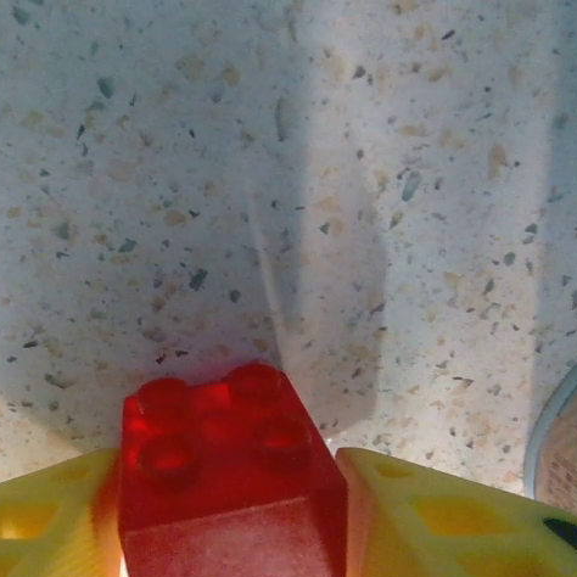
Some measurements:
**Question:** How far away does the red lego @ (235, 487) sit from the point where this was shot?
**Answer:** approximately 7.1 cm

